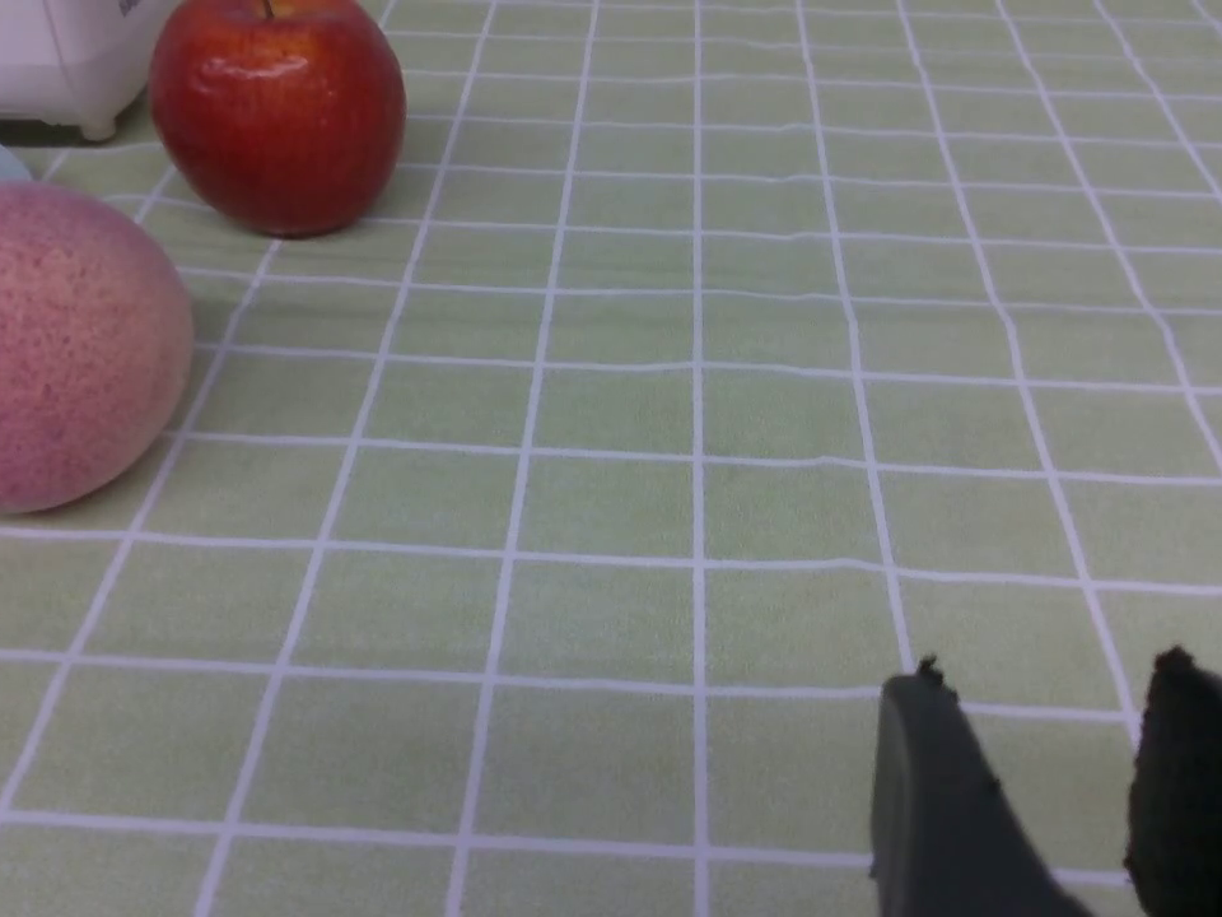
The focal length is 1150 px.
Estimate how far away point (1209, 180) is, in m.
0.431
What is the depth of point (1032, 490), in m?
0.310
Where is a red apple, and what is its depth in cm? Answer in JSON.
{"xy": [275, 71], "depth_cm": 34.7}
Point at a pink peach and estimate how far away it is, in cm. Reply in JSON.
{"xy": [21, 313], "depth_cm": 25.9}
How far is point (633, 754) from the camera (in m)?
0.248
